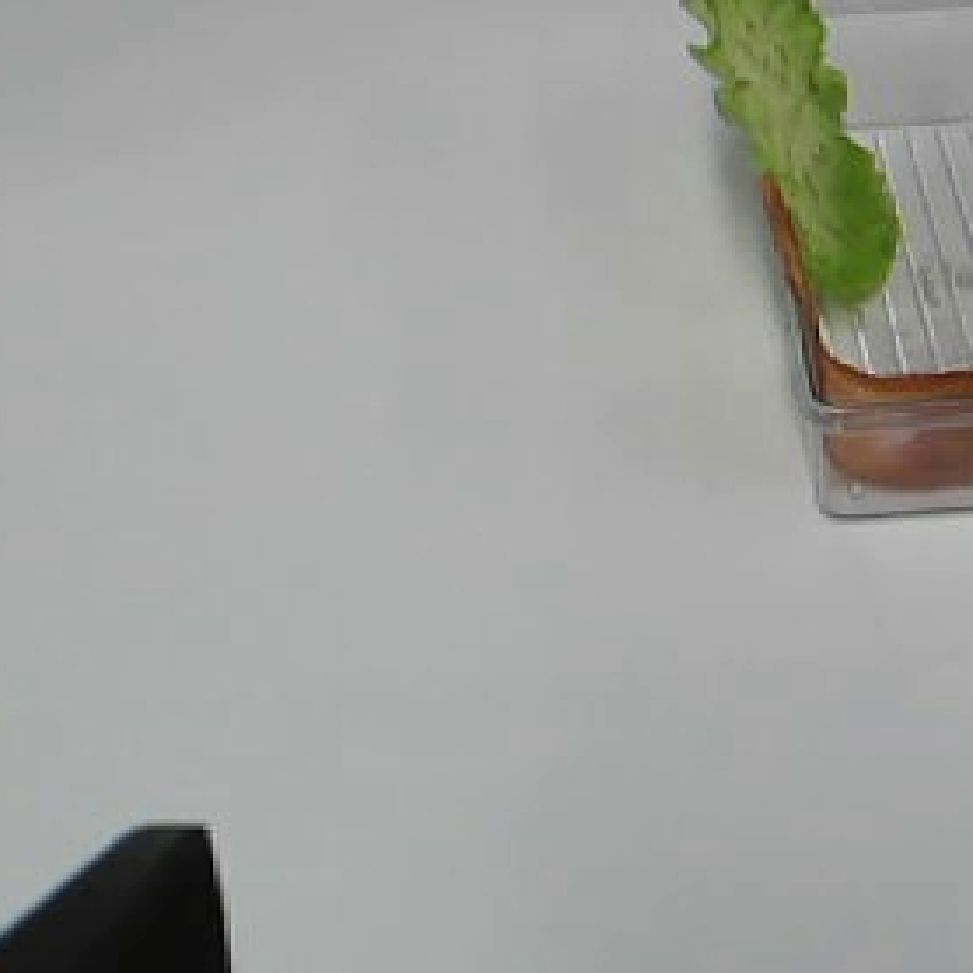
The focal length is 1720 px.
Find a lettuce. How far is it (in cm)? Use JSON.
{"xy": [785, 96], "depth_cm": 53.6}
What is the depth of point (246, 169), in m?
0.586
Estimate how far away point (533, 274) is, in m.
0.553
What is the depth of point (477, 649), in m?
0.459
